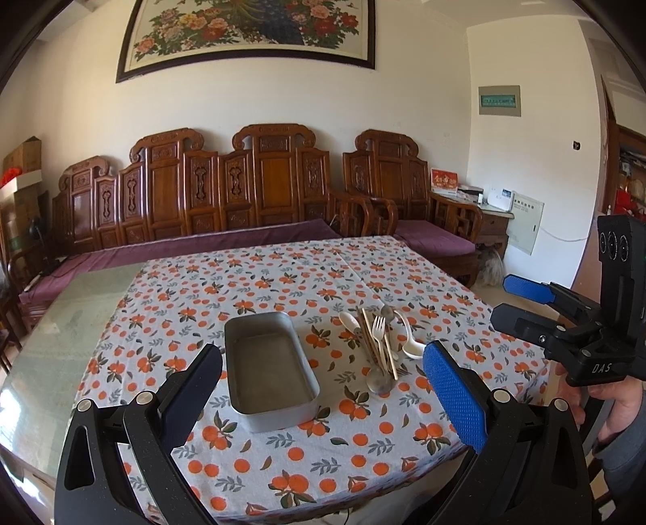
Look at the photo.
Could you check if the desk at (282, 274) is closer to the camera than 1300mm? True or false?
True
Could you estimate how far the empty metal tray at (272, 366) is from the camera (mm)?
I'd estimate 406mm.
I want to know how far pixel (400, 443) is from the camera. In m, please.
It's roughly 0.278m from the lens.
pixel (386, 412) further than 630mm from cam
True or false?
False
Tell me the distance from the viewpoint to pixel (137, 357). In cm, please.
I'd estimate 37.6cm.
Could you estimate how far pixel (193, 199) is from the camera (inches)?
About 51.8in from the camera.
